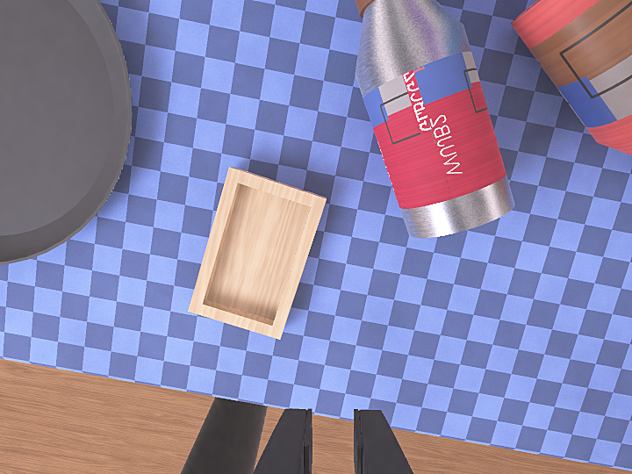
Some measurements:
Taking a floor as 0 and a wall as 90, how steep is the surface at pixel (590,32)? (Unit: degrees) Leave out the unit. 41
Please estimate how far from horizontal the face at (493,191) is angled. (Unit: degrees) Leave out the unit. 25
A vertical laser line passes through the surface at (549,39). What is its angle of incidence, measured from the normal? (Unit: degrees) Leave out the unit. 74
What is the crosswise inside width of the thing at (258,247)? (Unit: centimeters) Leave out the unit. 4.0
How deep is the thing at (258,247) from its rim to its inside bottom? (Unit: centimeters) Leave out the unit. 0.8
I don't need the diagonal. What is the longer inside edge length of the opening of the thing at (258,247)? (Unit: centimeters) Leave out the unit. 6.9
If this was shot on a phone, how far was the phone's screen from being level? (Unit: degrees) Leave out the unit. 10
